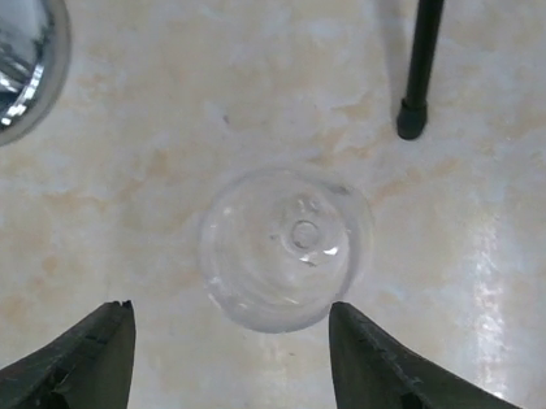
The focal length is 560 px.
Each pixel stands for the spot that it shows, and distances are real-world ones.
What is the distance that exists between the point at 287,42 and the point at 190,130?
0.088m

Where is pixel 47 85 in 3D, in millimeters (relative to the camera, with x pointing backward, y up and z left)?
(-394, 85, 160)

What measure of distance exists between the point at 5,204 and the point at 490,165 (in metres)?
0.342

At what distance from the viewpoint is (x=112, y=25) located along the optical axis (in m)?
0.399

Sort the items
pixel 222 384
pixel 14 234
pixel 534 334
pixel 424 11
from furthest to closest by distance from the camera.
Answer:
pixel 14 234 > pixel 222 384 > pixel 534 334 > pixel 424 11

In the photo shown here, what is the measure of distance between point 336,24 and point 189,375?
0.849ft

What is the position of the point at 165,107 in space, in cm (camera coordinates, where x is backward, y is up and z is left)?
(-39.2, 6.8, 7.5)

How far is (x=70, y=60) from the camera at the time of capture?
1.326 ft

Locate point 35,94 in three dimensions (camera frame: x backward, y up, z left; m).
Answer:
(-0.393, 0.078, 0.168)

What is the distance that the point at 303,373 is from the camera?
1.236 ft

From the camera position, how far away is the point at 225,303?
385 millimetres

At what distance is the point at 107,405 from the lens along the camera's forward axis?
115 mm

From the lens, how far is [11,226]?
1.351 feet

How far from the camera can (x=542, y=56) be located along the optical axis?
0.354m

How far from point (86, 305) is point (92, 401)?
1.049 ft

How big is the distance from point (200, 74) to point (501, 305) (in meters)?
0.248

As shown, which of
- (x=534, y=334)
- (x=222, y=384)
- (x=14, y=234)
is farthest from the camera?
(x=14, y=234)

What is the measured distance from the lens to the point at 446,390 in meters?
0.089

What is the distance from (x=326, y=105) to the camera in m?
0.375

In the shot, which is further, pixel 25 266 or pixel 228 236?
pixel 25 266

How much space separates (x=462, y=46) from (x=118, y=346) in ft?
1.017

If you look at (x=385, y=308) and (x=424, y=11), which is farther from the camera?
(x=385, y=308)
